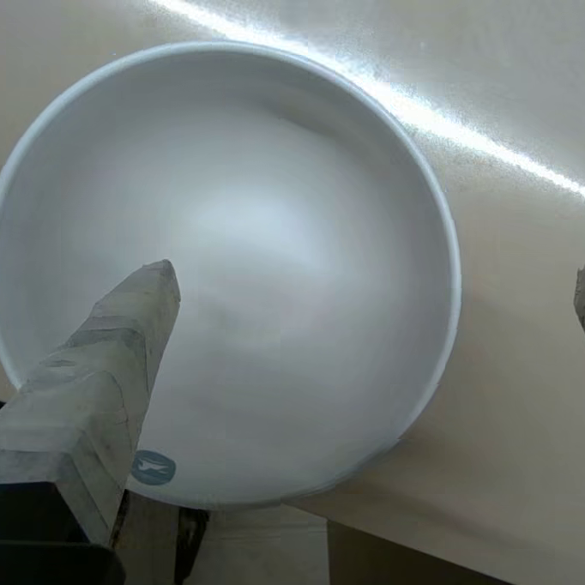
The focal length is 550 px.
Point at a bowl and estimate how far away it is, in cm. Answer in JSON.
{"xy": [266, 240], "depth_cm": 18.8}
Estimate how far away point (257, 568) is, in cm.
127.0
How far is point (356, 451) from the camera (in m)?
0.147
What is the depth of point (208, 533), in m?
1.247
